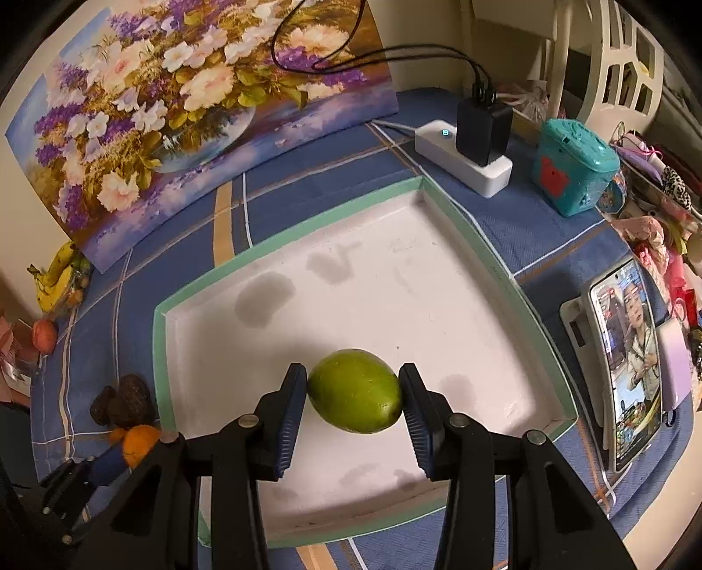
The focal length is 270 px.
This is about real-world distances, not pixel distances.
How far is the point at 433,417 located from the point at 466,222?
160 millimetres

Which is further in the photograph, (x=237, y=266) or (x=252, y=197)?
(x=252, y=197)

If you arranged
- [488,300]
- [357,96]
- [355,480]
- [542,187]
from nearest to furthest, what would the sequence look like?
[355,480], [488,300], [542,187], [357,96]

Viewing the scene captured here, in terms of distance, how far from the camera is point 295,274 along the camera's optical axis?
0.766ft

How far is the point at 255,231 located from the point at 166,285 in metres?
0.133

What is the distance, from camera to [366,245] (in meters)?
0.231

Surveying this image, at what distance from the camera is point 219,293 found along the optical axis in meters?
0.241

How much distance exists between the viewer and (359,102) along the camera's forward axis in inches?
12.07

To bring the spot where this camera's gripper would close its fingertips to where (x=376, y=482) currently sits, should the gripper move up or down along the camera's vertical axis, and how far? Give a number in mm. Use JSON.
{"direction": "down", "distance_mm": 88}

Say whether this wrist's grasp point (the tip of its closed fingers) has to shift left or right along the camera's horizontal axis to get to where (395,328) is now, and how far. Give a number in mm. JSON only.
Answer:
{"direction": "right", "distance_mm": 32}

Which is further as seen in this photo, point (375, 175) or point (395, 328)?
point (375, 175)

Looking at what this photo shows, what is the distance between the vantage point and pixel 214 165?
1.021ft

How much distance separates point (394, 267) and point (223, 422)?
193mm

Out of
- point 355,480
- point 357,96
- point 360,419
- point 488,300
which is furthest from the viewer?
point 357,96

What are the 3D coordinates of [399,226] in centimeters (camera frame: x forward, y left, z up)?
(23.2, -4.4, 6.7)

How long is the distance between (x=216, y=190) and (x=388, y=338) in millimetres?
326

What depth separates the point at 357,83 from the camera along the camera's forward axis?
0.282 metres

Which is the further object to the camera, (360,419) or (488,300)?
(488,300)

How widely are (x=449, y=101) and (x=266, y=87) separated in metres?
0.297

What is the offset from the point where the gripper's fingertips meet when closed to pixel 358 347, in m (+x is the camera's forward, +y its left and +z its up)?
(0.066, -0.005, 0.002)

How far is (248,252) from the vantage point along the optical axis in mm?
221

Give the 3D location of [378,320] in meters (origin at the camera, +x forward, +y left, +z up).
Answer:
(0.201, -0.022, -0.015)

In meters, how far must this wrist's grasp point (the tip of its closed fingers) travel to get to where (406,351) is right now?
0.070

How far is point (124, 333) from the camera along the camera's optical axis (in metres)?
0.258

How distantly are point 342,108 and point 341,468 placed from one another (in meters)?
0.415

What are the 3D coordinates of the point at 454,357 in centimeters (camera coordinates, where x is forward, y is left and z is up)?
(17.8, -7.4, -4.0)

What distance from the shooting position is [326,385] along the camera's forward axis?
4.11 inches
